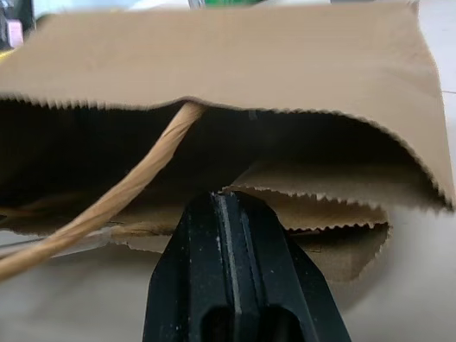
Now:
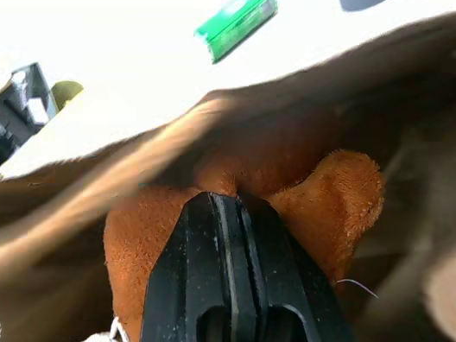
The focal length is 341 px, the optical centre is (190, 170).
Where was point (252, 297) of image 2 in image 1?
on the gripper
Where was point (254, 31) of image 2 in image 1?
[249, 5]
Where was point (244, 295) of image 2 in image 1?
on the gripper
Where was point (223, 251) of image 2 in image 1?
on the gripper
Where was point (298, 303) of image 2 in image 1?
on the gripper
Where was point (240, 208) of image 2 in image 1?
on the gripper
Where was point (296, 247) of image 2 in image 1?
on the gripper
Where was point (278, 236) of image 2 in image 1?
on the gripper
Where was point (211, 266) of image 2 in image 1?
on the gripper
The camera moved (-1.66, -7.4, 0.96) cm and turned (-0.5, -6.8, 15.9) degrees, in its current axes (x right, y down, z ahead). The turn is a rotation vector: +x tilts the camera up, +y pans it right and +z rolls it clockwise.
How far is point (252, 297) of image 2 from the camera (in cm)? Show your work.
Match in image 1: it moves with the camera, so can't triangulate
Depth ≈ 6.1 cm
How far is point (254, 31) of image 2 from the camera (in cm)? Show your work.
Match in image 1: (249, 5)
Lens distortion: small
Without the rotation = (249, 5) rotated by (0.5, 6.8, -15.9) degrees = (242, -18)
Shift in y = -18 - 31 = -49 px
Pixels from centre = -18 - 170 = -188 px
Depth = (focal length · move down - pixels from centre · move ahead) / shift = (341 · (-7.4) - (-188) · 0.96) / (-49) = (-2523.4 - (-180.48)) / (-49) = -2342.92 / (-49) = 47.8 cm
